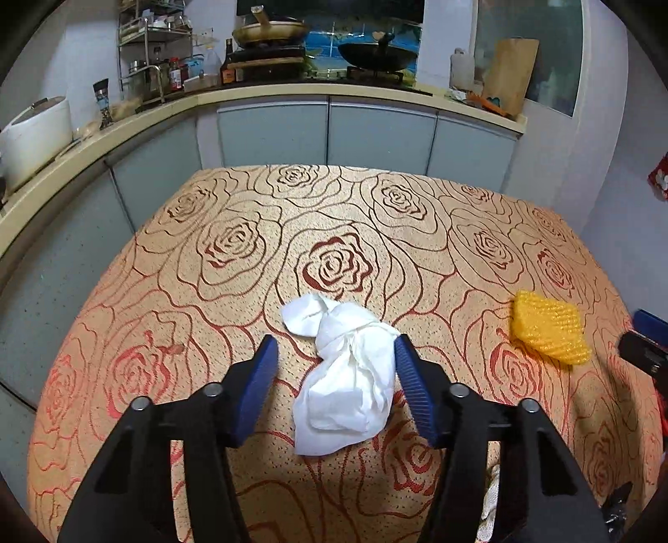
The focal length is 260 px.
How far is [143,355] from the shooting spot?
0.447 feet

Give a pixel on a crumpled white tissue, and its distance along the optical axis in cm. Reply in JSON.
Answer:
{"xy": [346, 376], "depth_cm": 10.9}

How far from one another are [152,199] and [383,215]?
562 mm

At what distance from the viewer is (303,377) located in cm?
14.0

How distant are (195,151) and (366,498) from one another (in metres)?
0.93

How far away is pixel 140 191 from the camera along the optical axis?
0.44 metres

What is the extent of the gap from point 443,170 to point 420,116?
230 millimetres

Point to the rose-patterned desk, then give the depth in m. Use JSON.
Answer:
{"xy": [251, 251], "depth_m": 0.214}

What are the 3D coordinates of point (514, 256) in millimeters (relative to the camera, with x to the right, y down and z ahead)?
(198, -24, 231)

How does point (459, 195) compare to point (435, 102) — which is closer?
point (459, 195)

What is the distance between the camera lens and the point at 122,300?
0.545 feet

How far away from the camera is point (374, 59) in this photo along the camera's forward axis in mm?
676

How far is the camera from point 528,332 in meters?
0.15

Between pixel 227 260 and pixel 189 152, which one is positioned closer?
pixel 227 260

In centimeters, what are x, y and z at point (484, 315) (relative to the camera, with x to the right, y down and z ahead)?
(11.8, 2.9, 17.6)

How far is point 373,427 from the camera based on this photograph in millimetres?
93

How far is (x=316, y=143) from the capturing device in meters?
0.75

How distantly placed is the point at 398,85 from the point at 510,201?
792 millimetres

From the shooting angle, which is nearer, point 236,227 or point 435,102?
point 236,227
